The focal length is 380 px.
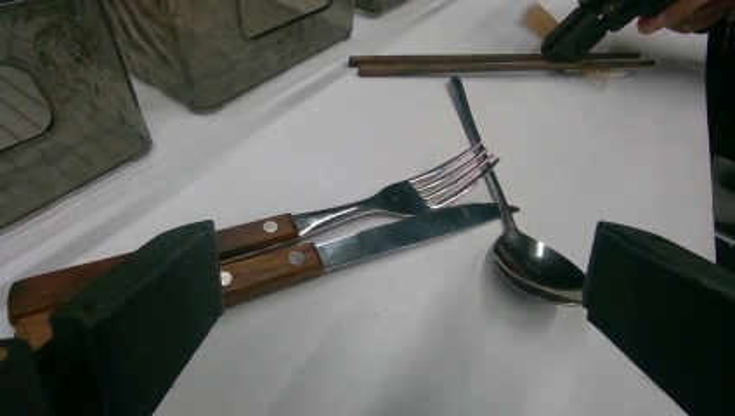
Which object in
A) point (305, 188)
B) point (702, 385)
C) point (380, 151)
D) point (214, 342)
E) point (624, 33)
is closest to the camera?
point (702, 385)

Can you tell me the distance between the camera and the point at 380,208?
0.588 feet

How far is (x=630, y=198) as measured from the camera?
21.4 centimetres

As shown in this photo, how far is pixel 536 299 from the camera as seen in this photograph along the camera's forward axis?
162mm

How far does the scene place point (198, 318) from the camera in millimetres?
75

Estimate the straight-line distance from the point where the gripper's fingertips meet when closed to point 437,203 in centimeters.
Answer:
8.1

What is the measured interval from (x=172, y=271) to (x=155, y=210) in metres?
0.118

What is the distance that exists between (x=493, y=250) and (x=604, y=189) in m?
0.098

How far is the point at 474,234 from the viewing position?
0.181 metres

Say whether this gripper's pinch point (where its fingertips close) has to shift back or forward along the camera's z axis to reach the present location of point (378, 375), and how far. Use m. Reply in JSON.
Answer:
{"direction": "forward", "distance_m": 0.020}

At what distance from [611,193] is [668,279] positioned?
0.175 meters

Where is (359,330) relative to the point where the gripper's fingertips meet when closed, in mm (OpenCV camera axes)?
(-13, 39, 30)

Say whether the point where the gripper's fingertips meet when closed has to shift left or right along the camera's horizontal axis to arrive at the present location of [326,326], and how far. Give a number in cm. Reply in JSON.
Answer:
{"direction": "left", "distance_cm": 2.5}

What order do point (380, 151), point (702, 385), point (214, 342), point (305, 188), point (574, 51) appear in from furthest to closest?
1. point (574, 51)
2. point (380, 151)
3. point (305, 188)
4. point (214, 342)
5. point (702, 385)

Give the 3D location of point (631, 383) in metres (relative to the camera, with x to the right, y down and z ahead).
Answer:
(0.101, 0.067, 0.143)

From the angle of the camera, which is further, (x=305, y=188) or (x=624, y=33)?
(x=624, y=33)

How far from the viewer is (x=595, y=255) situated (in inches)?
3.21

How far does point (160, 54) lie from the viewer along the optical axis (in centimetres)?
19.7

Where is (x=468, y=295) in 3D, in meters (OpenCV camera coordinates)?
(0.043, 0.037, 0.159)

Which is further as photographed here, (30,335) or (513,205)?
(513,205)

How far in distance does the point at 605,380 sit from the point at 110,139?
0.230 meters

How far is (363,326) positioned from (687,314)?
0.104m

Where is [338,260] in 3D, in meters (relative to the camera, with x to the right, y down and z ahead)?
(-0.012, 0.022, 0.157)

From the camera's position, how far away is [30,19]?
12.4 centimetres

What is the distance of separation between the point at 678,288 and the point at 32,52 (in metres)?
0.192

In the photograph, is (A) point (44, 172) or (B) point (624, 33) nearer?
(A) point (44, 172)

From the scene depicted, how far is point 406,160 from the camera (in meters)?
0.211
